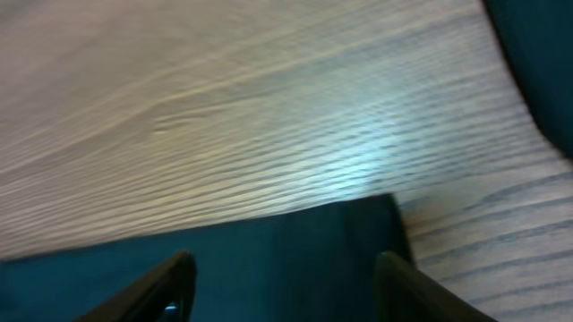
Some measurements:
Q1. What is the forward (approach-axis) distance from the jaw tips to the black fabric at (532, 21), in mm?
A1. 75 mm.

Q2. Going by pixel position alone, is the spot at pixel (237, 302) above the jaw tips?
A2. No.

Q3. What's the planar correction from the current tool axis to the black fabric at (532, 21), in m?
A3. Right 0.113 m and up 0.074 m.

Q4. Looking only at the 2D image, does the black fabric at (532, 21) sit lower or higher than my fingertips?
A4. Higher.

